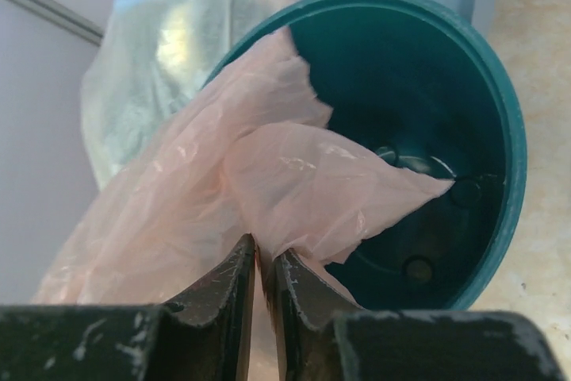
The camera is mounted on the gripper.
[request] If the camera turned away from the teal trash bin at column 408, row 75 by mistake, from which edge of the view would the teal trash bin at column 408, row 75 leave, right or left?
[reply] right
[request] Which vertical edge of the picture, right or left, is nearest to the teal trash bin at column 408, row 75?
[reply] right
